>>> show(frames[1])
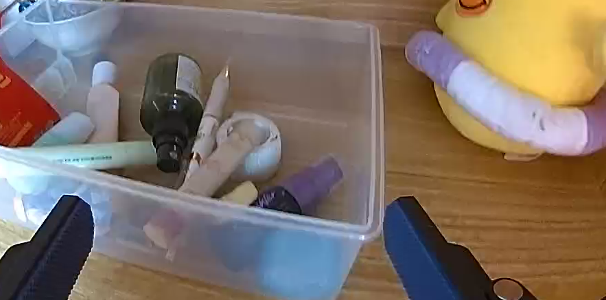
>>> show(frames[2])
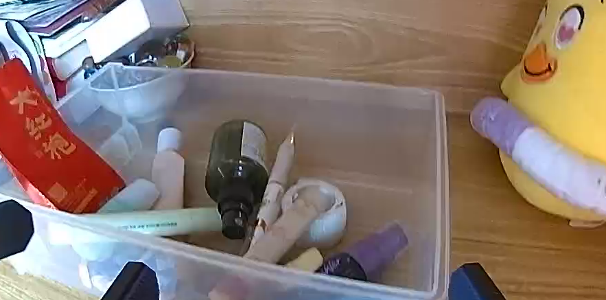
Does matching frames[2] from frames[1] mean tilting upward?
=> yes
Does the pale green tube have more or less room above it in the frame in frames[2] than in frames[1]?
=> more
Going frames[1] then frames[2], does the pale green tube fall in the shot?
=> yes
